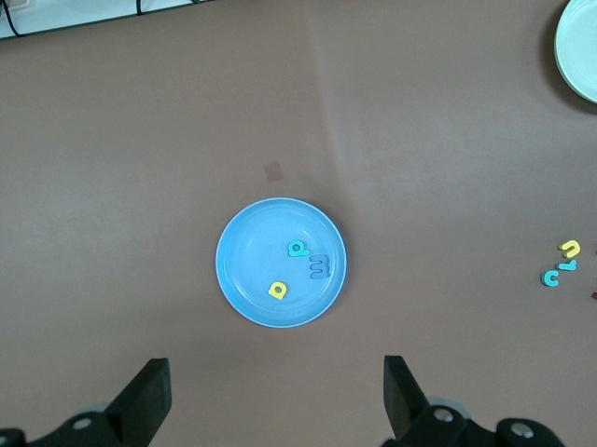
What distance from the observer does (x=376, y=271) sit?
56.6 cm

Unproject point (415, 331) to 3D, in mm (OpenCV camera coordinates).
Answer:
(179, 164, 566)

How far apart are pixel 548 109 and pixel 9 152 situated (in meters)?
0.85

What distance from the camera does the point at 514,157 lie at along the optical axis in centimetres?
55.4

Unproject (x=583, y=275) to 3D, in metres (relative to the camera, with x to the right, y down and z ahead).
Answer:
(0.437, 0.074, 0.555)

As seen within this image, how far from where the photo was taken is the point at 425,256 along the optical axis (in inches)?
22.15

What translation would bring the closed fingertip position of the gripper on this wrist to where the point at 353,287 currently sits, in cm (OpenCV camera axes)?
(9.1, 3.2, 40.3)

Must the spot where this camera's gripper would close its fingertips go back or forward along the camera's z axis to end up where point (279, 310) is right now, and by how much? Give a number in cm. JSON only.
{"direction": "forward", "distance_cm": 39.9}

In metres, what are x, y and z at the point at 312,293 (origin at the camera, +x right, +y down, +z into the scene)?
(0.018, 0.103, 0.563)

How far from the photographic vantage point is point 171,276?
1.890 ft

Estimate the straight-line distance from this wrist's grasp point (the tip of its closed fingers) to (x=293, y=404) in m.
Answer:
0.47

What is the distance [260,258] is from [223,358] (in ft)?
0.57

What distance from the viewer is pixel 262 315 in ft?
1.84

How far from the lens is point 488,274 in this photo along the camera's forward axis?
0.56 m

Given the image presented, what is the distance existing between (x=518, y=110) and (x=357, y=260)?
33.9cm

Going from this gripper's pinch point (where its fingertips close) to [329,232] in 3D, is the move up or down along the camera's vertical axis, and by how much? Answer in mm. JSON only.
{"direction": "up", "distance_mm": 55}

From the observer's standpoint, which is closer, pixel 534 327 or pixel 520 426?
pixel 520 426

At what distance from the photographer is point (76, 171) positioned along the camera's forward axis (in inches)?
22.70

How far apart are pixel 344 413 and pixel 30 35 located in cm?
78.7

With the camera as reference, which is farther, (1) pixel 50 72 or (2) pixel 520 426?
(1) pixel 50 72

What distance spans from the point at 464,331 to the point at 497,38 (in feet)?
1.50

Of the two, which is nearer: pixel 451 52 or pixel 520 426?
pixel 520 426

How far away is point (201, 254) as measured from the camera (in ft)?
1.88

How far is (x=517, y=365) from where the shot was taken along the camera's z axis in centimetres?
56.2

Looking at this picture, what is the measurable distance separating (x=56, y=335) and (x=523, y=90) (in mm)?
838
